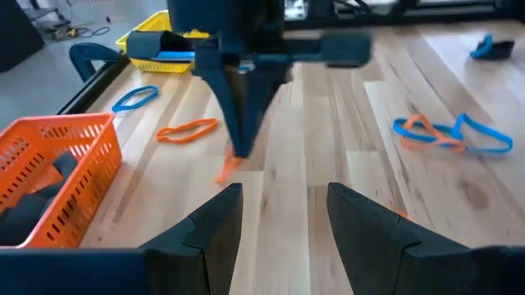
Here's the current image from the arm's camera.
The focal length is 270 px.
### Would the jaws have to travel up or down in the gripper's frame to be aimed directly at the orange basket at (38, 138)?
Down

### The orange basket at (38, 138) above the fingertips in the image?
Yes

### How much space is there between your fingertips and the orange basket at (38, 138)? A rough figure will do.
Around 32 centimetres

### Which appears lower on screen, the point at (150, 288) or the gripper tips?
The point at (150, 288)

